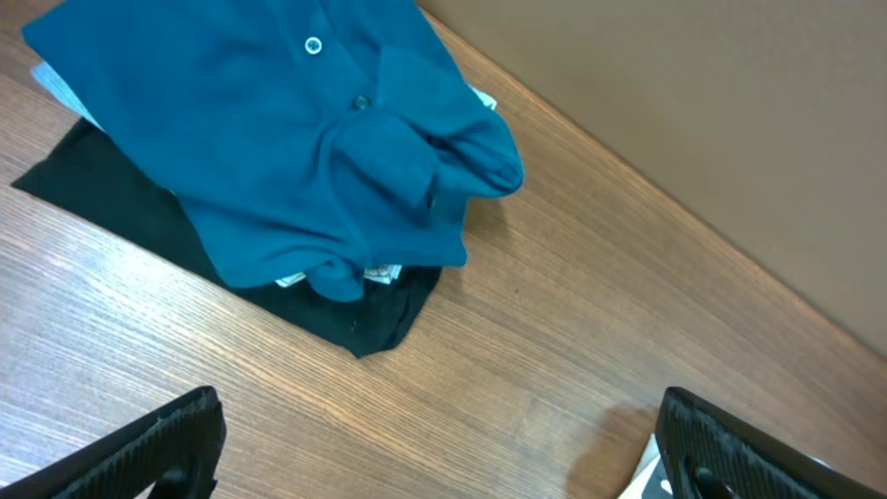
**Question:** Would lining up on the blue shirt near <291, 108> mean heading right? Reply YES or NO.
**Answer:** NO.

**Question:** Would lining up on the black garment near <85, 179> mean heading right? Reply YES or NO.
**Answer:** NO.

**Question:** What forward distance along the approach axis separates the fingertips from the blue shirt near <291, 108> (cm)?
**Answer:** Estimated 22.6 centimeters.

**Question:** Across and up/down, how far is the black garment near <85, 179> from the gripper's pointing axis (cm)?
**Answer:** Move the gripper 25.8 centimeters left and 2.3 centimeters down.

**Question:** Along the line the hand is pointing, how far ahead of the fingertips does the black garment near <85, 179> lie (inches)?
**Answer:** 9.4 inches ahead.

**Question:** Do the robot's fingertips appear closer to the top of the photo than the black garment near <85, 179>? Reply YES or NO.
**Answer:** NO.

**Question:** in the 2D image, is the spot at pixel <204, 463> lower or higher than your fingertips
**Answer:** The spot at pixel <204, 463> is lower in the 2D image.

